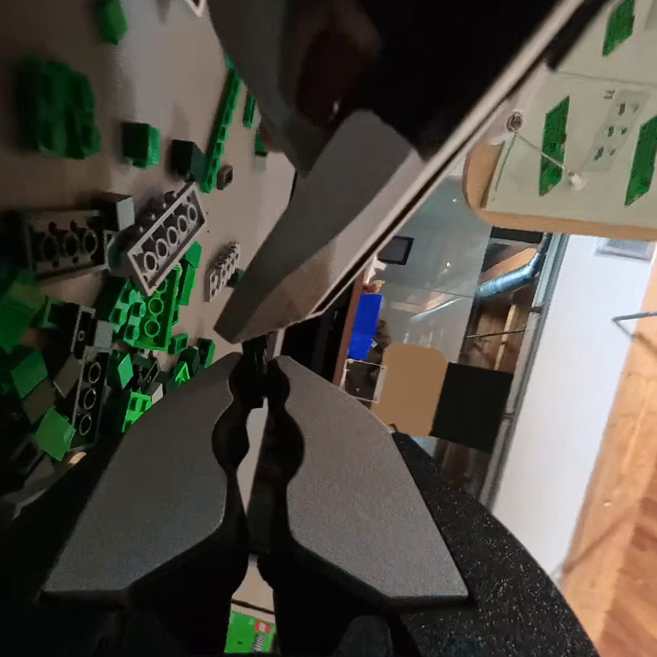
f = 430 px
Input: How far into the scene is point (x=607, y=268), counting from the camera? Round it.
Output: Close to 154 inches.
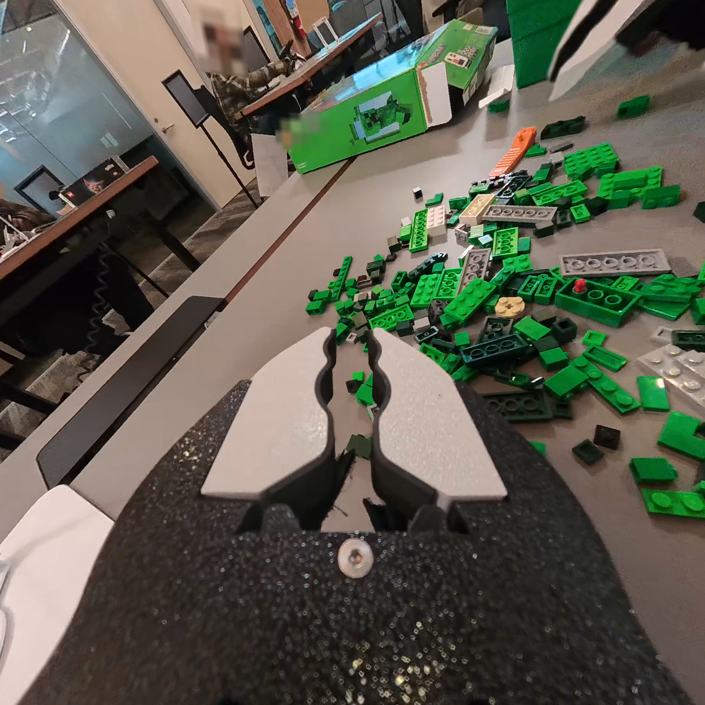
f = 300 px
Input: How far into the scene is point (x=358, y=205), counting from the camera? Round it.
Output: Close to 15 inches.
